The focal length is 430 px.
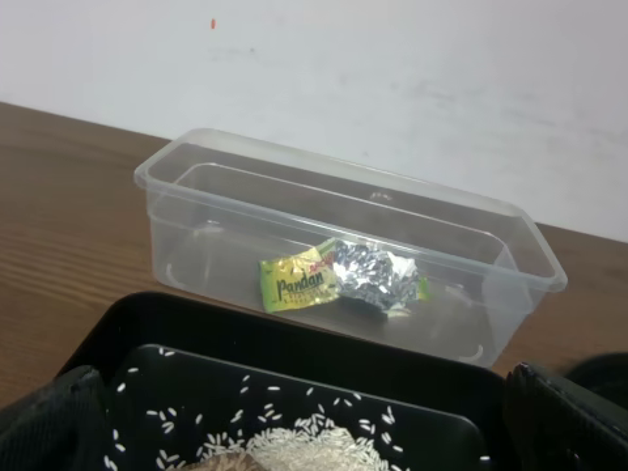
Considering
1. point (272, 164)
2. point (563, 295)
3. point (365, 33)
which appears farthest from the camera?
point (365, 33)

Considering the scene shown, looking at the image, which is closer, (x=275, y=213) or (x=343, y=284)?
(x=275, y=213)

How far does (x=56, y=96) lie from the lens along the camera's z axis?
1.988ft

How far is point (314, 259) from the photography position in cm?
30.9

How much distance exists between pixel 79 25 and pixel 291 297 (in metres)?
0.492

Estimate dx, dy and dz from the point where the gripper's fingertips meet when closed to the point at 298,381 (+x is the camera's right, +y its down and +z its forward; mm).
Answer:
(-8, 68, 202)

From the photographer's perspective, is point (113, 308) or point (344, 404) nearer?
point (113, 308)

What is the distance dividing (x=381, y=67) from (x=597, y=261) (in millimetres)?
383

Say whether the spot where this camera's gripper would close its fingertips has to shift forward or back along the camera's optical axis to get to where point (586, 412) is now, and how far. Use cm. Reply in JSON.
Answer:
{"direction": "back", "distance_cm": 2.3}

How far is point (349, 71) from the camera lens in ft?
1.811

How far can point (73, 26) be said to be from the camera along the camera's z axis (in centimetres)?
55.6

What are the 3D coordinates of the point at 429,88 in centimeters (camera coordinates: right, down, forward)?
(15.0, -19.1, 55.3)

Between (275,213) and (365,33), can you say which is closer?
(275,213)

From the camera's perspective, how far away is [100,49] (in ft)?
1.860

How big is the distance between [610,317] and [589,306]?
0.070 feet

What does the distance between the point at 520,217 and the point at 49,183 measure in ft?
1.579

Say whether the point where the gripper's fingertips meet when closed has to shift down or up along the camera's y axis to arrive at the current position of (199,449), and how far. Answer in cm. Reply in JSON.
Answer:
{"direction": "down", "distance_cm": 8.9}

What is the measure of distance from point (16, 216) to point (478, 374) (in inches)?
16.70

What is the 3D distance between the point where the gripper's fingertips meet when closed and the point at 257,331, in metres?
0.203

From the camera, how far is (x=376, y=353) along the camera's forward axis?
0.959ft

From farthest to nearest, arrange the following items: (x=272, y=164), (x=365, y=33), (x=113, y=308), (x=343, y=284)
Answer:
(x=365, y=33) → (x=272, y=164) → (x=343, y=284) → (x=113, y=308)

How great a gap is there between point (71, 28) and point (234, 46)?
22.4cm

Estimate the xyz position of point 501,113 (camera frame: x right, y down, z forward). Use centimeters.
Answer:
(24.6, -16.1, 56.0)

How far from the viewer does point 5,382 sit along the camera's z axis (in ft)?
0.834

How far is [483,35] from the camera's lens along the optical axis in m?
0.517

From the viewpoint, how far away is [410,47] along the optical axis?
531mm

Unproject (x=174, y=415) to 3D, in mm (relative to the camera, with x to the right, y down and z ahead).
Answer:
(-85, 110, 256)
